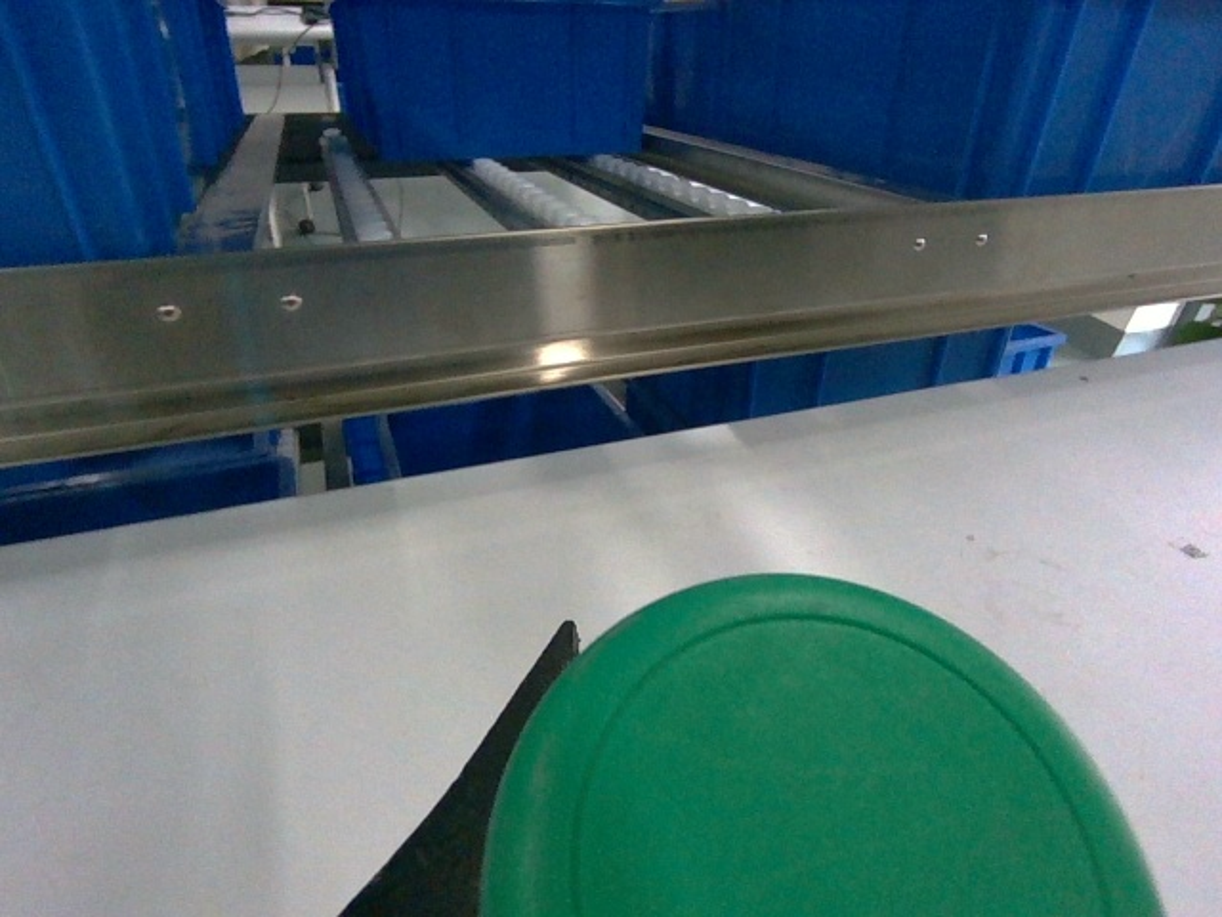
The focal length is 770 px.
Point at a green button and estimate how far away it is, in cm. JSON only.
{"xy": [823, 765], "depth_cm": 7.3}
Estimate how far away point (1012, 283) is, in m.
0.582
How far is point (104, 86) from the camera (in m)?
0.341
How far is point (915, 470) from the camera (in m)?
0.580
